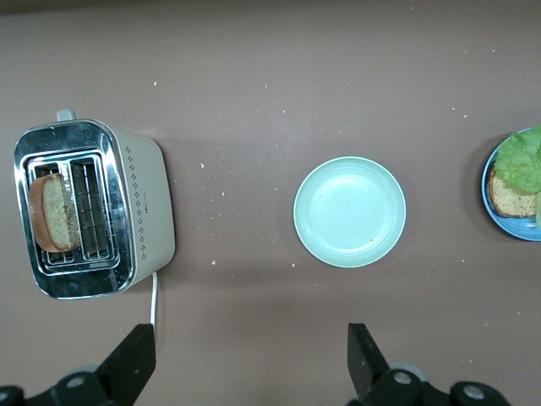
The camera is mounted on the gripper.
range to the toaster from gripper tips (millimetres) = 389
